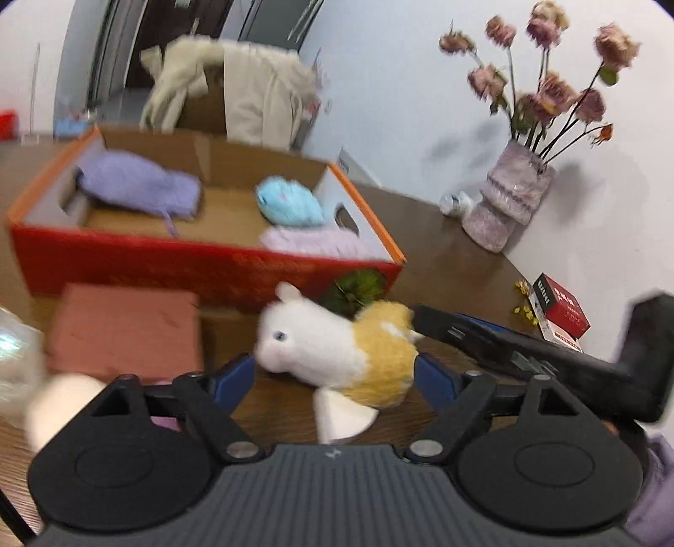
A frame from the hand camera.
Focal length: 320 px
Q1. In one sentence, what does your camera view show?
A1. A gripper is in front of a white and yellow plush toy on a brown table, with an open red box holding soft items behind it and a vase of dried-looking pink flowers to the right.

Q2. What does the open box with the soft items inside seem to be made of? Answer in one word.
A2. Cardboard

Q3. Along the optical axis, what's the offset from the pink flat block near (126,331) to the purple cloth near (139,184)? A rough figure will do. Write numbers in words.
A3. twelve centimetres

